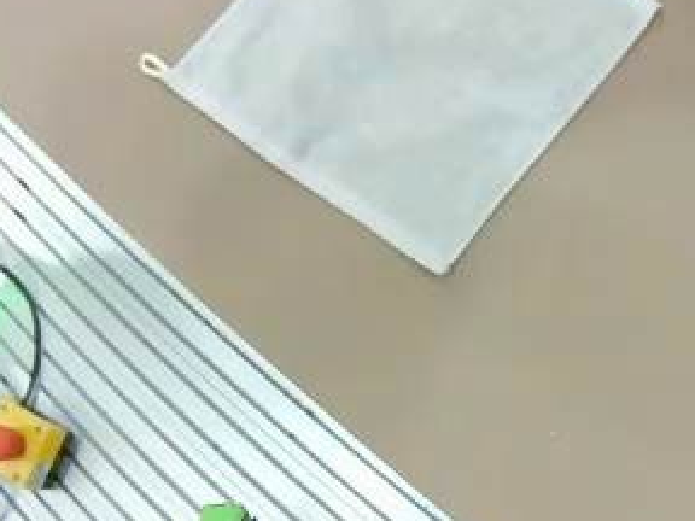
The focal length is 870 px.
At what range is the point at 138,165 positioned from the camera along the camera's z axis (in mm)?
834

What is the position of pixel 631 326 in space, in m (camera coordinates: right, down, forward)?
(0.229, 0.053, 0.681)

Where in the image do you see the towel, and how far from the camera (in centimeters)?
[418, 54], 80.0 centimeters

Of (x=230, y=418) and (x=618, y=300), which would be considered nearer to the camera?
(x=618, y=300)

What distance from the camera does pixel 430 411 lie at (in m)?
0.699

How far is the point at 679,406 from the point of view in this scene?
65.3 cm

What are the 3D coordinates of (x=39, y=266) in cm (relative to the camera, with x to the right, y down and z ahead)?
(-36.5, 0.5, 99.4)

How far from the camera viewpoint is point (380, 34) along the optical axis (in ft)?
2.678

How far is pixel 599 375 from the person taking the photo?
675 mm

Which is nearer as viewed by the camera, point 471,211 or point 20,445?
point 471,211

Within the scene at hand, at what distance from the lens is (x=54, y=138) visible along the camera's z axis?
34.20 inches

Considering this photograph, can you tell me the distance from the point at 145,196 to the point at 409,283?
0.271 metres

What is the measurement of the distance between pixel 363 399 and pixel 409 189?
0.613 feet

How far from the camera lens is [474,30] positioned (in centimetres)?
79.6

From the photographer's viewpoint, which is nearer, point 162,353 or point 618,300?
point 618,300

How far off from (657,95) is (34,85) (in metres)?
0.637

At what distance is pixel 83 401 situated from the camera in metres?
0.930

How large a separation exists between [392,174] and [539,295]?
170mm
